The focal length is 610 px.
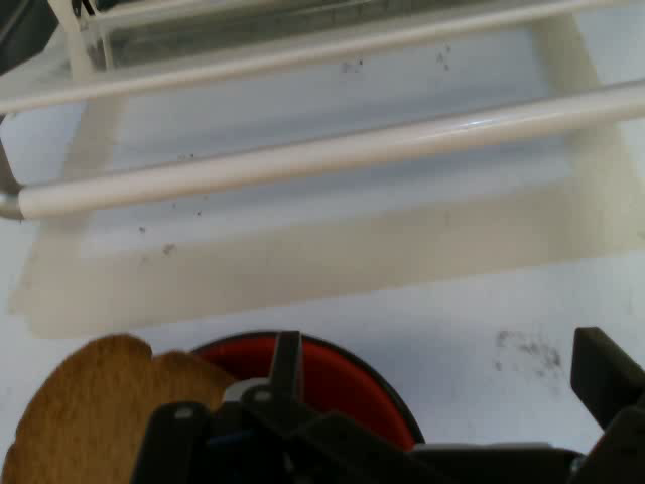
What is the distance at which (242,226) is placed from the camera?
0.436 meters

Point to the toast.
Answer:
(85, 419)

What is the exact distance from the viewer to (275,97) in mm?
510

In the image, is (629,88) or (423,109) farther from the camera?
(423,109)

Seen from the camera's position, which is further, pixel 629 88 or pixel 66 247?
pixel 66 247

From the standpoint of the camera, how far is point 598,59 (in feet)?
1.569

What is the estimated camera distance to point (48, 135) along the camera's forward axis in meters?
0.522

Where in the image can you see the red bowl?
(348,382)

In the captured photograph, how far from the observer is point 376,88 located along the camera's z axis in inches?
19.64

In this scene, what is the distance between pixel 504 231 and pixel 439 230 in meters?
0.041

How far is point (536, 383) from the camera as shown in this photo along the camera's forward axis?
0.341 metres

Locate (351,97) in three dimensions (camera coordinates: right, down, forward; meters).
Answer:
(0.023, -0.117, 0.497)

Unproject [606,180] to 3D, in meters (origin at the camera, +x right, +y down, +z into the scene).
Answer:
(0.190, -0.040, 0.412)

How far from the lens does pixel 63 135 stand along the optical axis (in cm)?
51.9

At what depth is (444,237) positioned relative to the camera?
1.330 ft

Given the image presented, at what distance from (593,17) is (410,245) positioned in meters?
0.269

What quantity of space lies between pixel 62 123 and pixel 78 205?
263 millimetres

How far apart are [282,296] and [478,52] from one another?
268 millimetres
